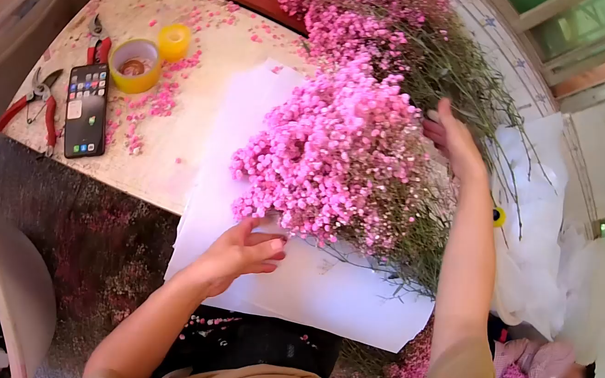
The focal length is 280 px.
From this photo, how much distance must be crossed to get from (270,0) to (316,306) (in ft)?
2.30

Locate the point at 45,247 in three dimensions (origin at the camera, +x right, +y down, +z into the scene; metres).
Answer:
(-0.937, 0.203, 0.701)

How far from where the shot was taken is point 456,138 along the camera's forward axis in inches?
15.70

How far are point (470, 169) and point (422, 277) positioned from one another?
0.25 metres

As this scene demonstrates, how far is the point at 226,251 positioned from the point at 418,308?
468mm

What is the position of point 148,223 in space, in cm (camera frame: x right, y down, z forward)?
(-52.4, 11.5, 86.4)

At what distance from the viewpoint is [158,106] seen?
0.42 meters

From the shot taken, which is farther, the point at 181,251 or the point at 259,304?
the point at 259,304

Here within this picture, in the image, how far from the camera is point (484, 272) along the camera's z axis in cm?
32.9

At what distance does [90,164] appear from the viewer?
0.36m

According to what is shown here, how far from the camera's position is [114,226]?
32.40 inches

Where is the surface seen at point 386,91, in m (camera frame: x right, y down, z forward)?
(0.118, -0.135, 0.368)

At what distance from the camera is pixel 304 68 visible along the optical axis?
58.0 cm

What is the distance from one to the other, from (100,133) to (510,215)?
1167mm

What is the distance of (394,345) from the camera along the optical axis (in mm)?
606

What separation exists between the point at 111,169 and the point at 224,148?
7.62 inches

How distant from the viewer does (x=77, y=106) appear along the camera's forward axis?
34.2 cm

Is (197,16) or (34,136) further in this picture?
(197,16)

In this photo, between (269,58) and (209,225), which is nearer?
(209,225)

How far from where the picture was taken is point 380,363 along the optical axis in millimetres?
1153

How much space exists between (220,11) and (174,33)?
0.518 ft
